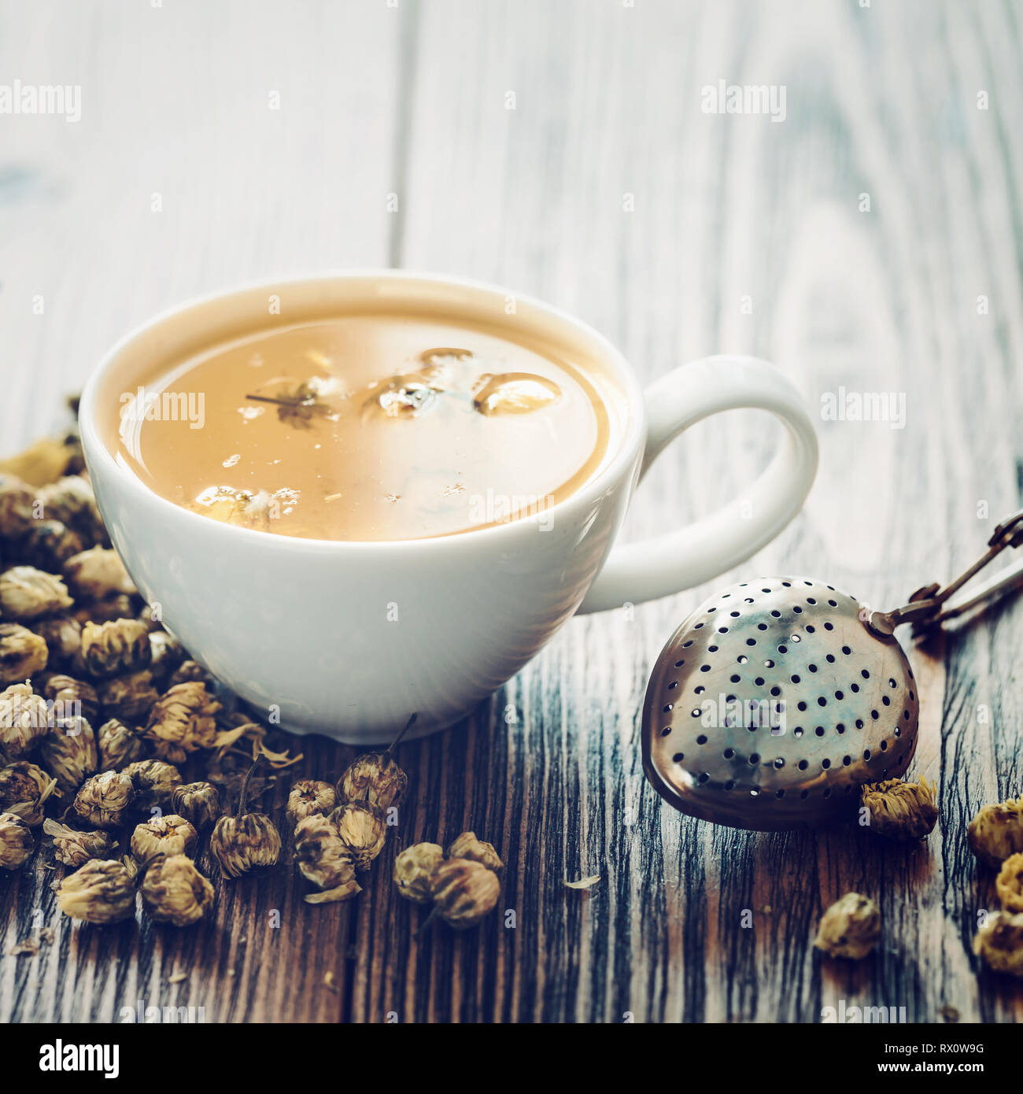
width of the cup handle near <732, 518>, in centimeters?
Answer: 2.8 cm
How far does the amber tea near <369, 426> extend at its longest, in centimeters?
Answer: 8.1 cm
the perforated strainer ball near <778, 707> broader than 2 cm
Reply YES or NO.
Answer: YES
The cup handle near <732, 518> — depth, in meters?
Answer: 0.331 m
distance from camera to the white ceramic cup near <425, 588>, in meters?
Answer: 0.281 m
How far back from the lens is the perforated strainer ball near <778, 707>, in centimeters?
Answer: 29.9 cm
